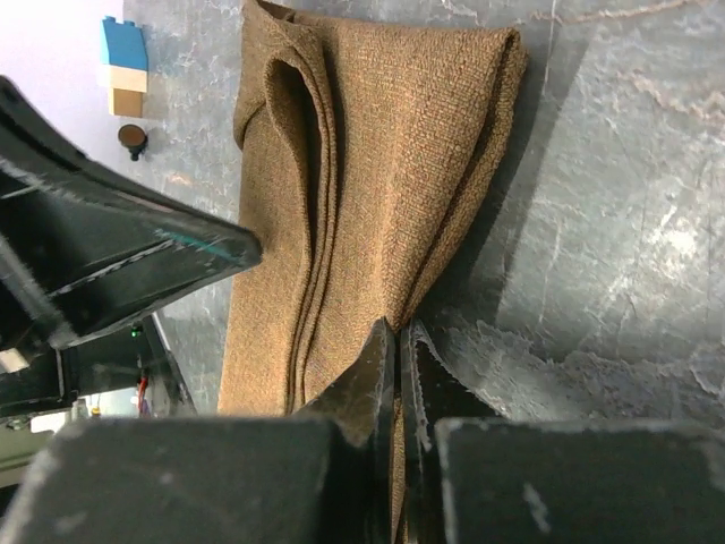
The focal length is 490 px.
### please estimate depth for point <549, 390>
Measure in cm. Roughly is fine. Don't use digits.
Thirteen centimetres.

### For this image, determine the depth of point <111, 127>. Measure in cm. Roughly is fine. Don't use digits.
Sixty-seven centimetres.

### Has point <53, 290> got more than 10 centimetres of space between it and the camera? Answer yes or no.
Yes.

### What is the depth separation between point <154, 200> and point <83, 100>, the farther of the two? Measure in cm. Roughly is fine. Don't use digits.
Forty-two centimetres.

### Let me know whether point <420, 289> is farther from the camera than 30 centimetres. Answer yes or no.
No.

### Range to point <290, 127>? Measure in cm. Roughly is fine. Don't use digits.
Twenty centimetres.

